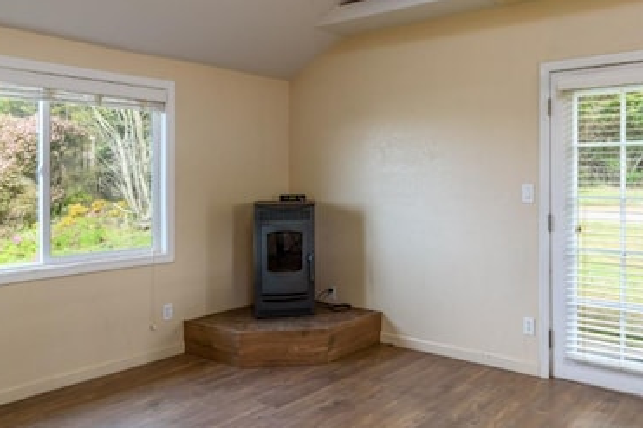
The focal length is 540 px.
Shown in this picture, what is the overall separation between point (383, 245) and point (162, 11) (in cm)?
231

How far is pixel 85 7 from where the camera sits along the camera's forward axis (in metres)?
3.40

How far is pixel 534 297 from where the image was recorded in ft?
11.5

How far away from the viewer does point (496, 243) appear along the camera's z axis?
3.66m

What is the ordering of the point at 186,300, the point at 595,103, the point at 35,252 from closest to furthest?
the point at 595,103 → the point at 35,252 → the point at 186,300

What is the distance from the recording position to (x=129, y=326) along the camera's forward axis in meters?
4.10

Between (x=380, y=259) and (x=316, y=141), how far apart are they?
47.6 inches

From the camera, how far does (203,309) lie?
4524 millimetres

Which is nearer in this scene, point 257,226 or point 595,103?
point 595,103

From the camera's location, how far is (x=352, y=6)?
155 inches

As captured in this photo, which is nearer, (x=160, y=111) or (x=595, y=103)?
(x=595, y=103)

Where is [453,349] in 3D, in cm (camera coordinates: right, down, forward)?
(97, 98, 394)

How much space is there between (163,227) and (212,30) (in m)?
1.50

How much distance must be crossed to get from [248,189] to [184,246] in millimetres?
731

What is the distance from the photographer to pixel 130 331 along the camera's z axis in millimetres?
4107

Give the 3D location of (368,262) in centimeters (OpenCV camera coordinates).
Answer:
(40, 39, 446)

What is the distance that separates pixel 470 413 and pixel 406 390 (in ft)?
1.56

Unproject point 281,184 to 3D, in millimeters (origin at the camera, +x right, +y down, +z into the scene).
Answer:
(-338, -277, 5025)

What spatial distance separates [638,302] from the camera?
3.04 meters

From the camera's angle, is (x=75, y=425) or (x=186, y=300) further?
(x=186, y=300)

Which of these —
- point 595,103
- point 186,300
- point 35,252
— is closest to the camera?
point 595,103

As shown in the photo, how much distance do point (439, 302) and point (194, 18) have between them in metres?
2.65

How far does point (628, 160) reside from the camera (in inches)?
119
